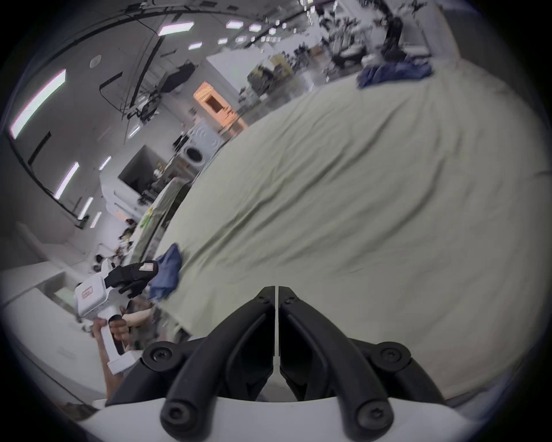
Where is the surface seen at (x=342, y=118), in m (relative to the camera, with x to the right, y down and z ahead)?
(0.192, -0.298, 0.386)

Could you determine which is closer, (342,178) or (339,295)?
(339,295)

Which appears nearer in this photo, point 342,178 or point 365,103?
point 342,178

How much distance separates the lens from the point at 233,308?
0.265 meters

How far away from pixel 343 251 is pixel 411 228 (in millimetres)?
99

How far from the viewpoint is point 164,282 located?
1.408ft

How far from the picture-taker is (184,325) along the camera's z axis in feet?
1.021

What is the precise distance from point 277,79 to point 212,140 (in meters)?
4.688

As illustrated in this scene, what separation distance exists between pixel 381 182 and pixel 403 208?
0.062 meters

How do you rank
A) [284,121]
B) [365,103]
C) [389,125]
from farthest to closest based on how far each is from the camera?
1. [284,121]
2. [365,103]
3. [389,125]

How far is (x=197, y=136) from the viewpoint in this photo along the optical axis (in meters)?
2.404

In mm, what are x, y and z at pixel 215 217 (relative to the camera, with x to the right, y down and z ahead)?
(-195, -13, 503)

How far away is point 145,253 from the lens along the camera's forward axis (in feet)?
4.156

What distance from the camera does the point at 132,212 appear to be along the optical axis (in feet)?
16.798

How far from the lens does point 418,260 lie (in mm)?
139

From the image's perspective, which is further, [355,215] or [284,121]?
[284,121]

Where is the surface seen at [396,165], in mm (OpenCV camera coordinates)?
(203, -94, 215)

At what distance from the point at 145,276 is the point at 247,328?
1.023ft

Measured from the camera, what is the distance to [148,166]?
5181 millimetres

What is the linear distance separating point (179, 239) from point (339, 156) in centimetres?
68.0

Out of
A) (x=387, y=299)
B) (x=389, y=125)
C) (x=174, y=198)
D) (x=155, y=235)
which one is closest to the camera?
(x=387, y=299)

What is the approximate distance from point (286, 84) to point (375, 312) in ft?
21.347

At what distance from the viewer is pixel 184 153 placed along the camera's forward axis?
2.632 m
